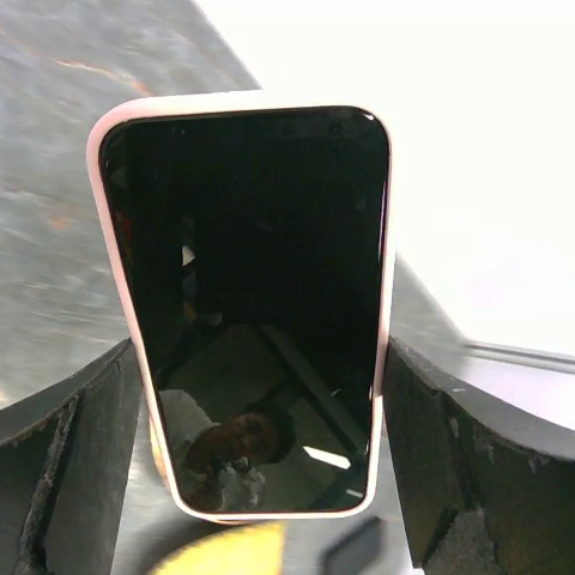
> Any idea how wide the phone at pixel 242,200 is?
Around 74 millimetres
